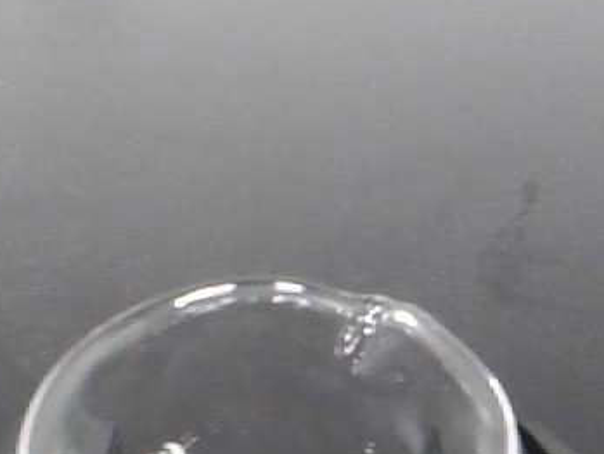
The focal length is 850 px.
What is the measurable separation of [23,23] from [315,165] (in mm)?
199

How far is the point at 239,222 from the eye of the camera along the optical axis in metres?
0.252

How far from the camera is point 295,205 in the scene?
0.262 metres

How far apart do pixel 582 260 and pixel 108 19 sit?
0.878ft

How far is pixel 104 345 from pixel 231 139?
0.205m

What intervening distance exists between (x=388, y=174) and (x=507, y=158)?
1.68 inches

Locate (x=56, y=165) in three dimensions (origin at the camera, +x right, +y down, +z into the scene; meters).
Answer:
(-0.083, -0.021, 0.290)

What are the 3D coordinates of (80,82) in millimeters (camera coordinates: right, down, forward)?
(-90, -59, 352)

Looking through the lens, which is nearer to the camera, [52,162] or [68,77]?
[52,162]

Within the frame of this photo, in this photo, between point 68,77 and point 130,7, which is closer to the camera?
point 68,77

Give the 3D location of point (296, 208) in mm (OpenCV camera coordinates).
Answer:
(-2, -6, 261)

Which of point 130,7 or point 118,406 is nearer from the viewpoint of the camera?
point 118,406

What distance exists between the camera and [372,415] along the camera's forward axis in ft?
0.373

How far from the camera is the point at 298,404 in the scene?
0.391 ft

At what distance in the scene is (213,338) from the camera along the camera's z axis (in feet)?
0.384

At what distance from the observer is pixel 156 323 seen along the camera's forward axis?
11.4 centimetres

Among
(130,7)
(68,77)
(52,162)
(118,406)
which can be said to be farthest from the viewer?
(130,7)

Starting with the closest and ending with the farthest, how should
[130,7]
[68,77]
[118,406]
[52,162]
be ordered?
[118,406]
[52,162]
[68,77]
[130,7]

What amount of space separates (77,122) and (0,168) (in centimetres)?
4.2

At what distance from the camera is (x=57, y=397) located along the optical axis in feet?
0.327

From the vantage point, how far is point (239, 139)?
1.010ft

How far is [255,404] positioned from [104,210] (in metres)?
0.155

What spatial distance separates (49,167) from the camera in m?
0.288
